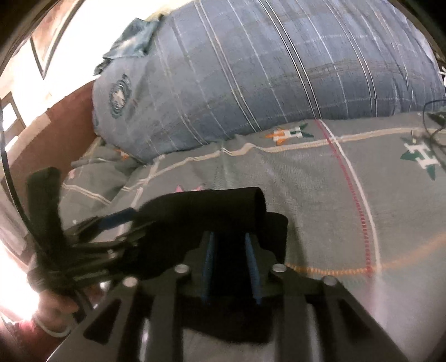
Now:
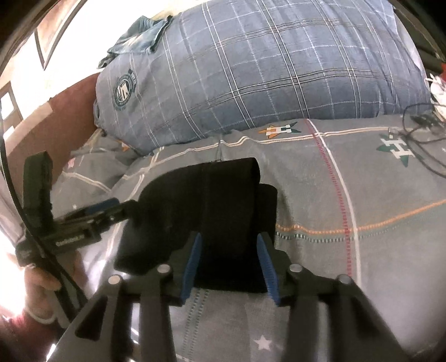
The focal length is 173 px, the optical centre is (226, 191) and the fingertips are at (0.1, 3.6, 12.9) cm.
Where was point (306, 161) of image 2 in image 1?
[322, 176]
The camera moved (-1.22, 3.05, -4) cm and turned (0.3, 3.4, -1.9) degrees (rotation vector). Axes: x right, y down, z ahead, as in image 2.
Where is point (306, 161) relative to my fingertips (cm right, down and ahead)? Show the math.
In image 1: (322, 176)
Lens distortion: too large to triangulate
Estimated depth ≈ 23.5 cm
Right of the camera ≈ 11.8 cm
Down from the camera ≈ -4.4 cm
From the fingertips = (right, down, depth) − fingertips = (11.8, -4.4, 23.5) − (0.1, 3.6, 12.9) = (11.7, -8.0, 10.6) cm
If I closed now, would that point be between the fingertips? no
